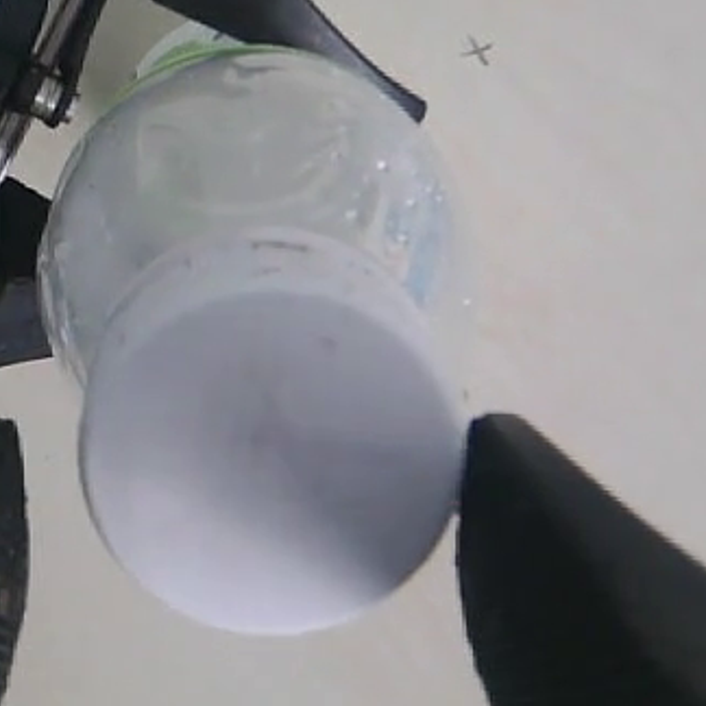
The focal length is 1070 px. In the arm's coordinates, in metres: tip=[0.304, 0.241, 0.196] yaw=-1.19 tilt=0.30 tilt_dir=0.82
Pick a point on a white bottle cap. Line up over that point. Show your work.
White bottle cap: pixel (273, 452)
Going straight down, the gripper lands at: (249, 499)
Error right in the picture ≈ 0.004 m
Error up in the picture ≈ 0.009 m
Picture right, in the arm's axes = (cos(yaw), sin(yaw)) = (cos(-1.19), sin(-1.19)) = (0.372, -0.928)
Picture up, in the arm's axes = (-sin(yaw), cos(yaw)) = (0.928, 0.372)
Move = error right × picture right + error up × picture up = 0.004 × (0.372, -0.928) + 0.009 × (0.928, 0.372) = (0.010, 0.000) m
New position = tip + move = (0.304, 0.241) + (0.010, 0.000) = (0.314, 0.241) m
Length of the move = √(0.010² + 0.000²) = 0.010 m
Lined up before moving (within 0.02 m)? 0.010 < 0.02, so yes
